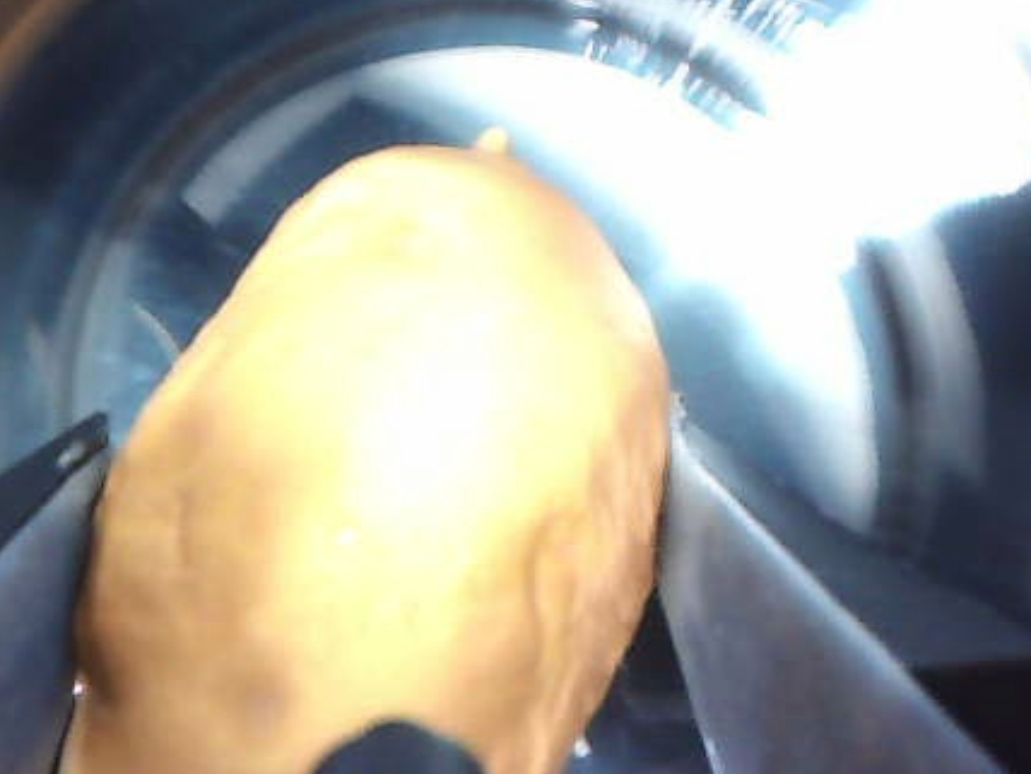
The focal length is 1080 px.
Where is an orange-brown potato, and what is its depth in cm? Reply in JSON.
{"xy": [389, 476], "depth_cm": 9.4}
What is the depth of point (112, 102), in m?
0.174
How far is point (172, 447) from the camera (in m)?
0.103
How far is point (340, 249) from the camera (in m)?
0.112
